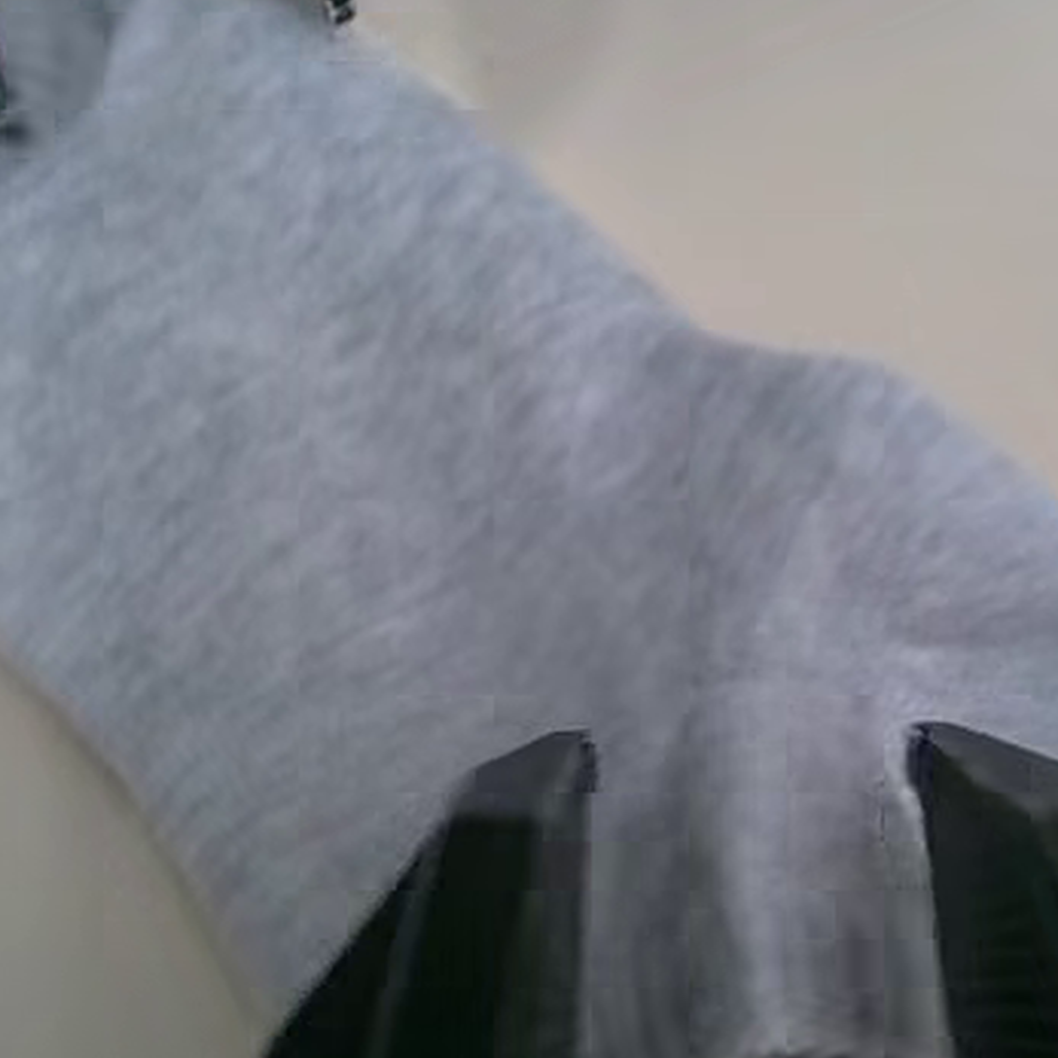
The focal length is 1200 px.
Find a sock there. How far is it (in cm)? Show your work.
Pixel: (474, 553)
Opposite edges: (217, 925), (626, 268)
Apparent size = sqrt((626 - 217)**2 + (925 - 268)**2) = 774 px
True size ~ 8.8 cm
Depth = focal length * true size / apparent size = 1200 * 8.8 / 774 = 13.6 cm
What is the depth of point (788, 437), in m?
0.122
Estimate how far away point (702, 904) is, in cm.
9.8
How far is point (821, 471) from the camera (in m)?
0.118
